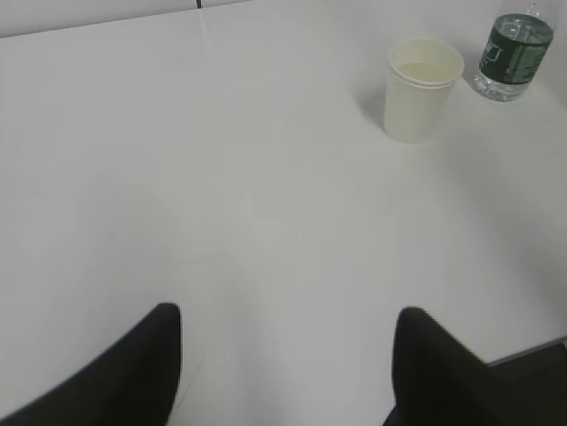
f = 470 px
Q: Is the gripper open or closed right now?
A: The gripper is open.
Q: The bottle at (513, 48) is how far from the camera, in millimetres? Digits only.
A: 482
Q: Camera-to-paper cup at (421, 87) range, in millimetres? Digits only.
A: 430
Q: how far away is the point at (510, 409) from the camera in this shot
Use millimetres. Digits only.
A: 74
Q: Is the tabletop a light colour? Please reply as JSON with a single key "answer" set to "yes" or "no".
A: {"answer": "yes"}
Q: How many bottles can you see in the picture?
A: There is one bottle.
